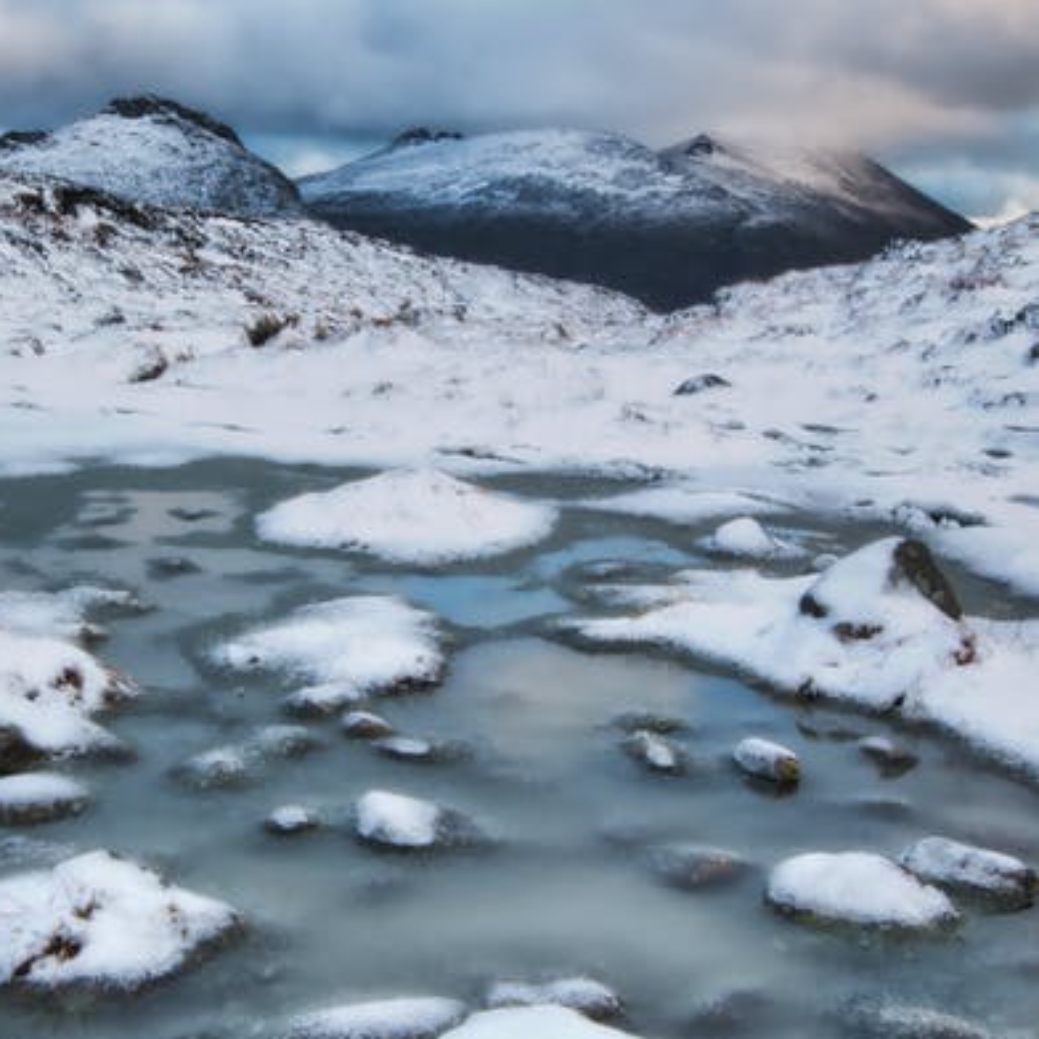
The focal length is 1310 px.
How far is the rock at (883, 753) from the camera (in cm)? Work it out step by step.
Edge pixels: (865, 736), (906, 772)
Actual size ≈ 33.6 cm
Size in pixels = √((906 - 865)² + (772 - 736)²) = 55 px
Depth = focal length · actual size / size in pixels = 1310 · 33.6 / 55 = 800.3 cm
